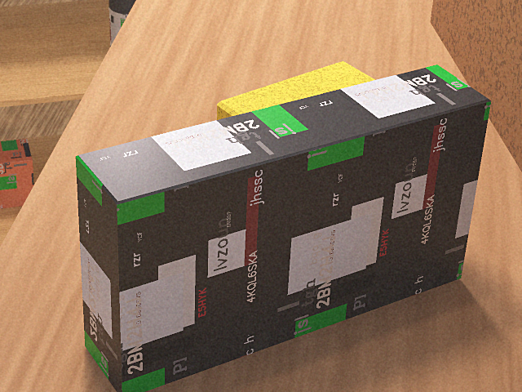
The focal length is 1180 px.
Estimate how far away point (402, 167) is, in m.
0.481
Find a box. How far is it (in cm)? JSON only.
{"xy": [274, 223], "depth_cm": 45.8}
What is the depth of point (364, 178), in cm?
47.2
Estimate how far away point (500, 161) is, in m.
0.629
